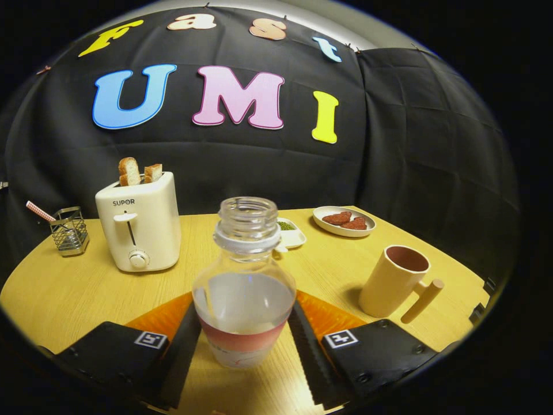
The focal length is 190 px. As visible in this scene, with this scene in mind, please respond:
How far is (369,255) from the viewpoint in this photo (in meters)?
0.390

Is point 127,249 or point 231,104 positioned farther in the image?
point 231,104

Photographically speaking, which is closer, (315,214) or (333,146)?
(315,214)

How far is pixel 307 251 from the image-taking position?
1.315ft

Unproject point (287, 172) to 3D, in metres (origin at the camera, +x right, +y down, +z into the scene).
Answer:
(0.046, -0.166, 0.762)

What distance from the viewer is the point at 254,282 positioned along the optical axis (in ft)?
0.299

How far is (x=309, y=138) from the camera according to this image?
0.772m

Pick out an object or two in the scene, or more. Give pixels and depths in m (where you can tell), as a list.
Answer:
- cup (394, 282): 0.187 m
- wooden table (65, 294)
- black cloth wall (411, 150)
- uncapped juice bottle (244, 288): 0.088 m
- toaster (139, 225): 0.216 m

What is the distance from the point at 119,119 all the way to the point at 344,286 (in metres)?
0.794

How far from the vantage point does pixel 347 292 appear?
0.867ft

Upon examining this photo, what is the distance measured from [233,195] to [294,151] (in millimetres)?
330

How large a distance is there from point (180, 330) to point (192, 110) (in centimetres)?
66.9

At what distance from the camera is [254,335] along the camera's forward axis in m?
0.082

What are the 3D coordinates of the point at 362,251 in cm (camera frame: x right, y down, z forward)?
(21.0, 11.5, 41.0)

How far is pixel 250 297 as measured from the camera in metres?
0.086

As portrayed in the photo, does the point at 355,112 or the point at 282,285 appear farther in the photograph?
the point at 355,112

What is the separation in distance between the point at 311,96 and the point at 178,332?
955 mm

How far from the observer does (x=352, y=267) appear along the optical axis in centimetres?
34.2
